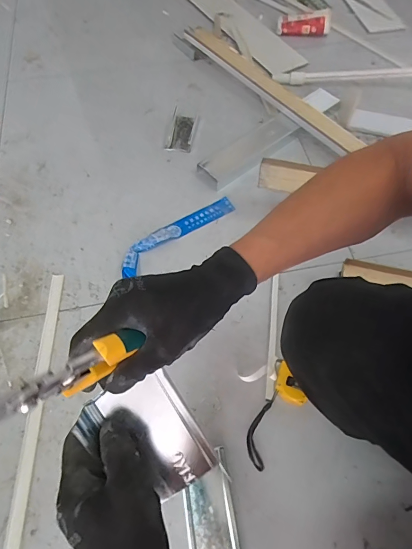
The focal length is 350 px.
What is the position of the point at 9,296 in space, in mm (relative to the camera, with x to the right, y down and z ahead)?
(-391, 44, 704)

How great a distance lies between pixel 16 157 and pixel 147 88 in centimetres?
38.9

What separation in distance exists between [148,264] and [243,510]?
1.572 feet

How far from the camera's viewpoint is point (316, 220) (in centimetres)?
29.6

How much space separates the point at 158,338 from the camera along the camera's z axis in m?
0.27

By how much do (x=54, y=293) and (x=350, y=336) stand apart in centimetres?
59.5

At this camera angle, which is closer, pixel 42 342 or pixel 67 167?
pixel 42 342

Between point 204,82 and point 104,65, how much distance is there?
280 millimetres

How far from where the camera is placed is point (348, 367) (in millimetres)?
301

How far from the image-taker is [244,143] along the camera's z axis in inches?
35.45

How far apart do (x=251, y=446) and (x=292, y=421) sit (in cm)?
8.2

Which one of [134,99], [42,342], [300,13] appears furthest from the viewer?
[300,13]

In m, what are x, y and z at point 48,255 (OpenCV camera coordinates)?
(-0.333, -0.040, 0.750)

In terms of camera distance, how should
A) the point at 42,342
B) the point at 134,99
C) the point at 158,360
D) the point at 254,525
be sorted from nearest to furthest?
1. the point at 158,360
2. the point at 254,525
3. the point at 42,342
4. the point at 134,99

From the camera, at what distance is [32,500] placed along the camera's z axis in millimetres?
556

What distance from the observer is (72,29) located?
1.02 metres

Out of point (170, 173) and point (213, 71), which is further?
point (213, 71)

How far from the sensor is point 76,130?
895mm

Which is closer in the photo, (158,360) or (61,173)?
(158,360)

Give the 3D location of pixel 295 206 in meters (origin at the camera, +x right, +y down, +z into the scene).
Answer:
(0.078, -0.059, 0.308)

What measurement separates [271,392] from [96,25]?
109.9cm

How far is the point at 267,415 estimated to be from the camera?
2.037 feet

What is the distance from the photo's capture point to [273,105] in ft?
2.99
